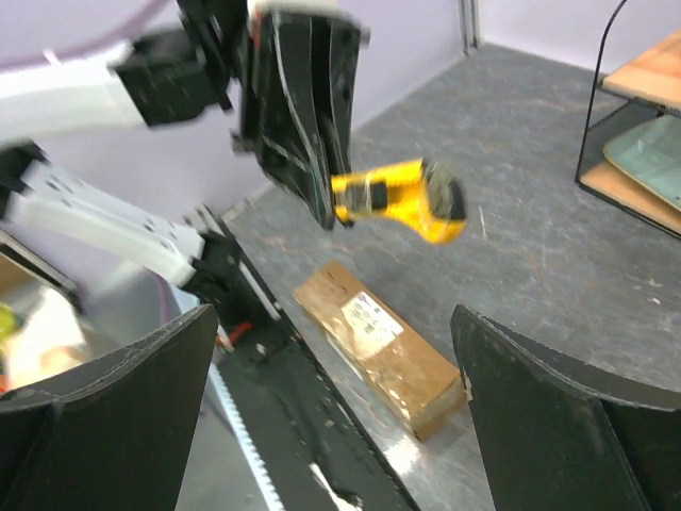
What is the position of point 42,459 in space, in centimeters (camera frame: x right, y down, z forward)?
(-4.5, 3.1, 6.2)

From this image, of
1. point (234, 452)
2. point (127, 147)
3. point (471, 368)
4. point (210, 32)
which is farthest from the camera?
point (127, 147)

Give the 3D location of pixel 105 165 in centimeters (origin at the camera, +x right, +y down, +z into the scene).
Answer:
(-40.9, -16.0, 72.5)

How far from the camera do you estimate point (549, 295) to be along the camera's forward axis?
20.25 inches

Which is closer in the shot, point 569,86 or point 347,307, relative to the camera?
point 347,307

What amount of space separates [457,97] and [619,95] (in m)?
0.395

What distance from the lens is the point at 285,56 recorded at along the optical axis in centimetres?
23.6

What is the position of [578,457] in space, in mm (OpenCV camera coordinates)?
(42, 35, 73)

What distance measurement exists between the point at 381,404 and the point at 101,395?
0.454m

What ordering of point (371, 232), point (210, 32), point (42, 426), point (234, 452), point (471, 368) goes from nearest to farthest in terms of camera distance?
point (42, 426), point (471, 368), point (210, 32), point (234, 452), point (371, 232)

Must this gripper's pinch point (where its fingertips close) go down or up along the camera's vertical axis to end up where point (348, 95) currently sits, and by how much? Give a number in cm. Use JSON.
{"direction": "up", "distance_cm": 12.2}

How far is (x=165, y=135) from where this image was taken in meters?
0.750

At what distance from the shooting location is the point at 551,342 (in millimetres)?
479

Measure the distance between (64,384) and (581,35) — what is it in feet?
3.107

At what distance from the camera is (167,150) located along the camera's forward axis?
0.766 metres

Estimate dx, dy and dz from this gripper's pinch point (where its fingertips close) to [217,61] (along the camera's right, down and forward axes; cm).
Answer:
(-9.4, -17.5, 17.7)

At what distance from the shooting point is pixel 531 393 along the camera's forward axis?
0.295ft

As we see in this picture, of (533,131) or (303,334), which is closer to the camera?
(303,334)

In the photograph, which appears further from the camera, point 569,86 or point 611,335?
point 569,86

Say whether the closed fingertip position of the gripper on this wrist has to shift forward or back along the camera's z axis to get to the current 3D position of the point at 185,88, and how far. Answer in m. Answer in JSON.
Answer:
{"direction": "forward", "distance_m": 0.182}

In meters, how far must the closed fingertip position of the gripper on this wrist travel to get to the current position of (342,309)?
0.360

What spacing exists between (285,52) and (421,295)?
0.402 meters

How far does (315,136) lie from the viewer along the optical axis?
246 mm

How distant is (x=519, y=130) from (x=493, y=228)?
22.6cm

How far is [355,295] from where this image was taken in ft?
1.686

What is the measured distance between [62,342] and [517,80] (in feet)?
2.999

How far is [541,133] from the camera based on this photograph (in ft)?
2.277
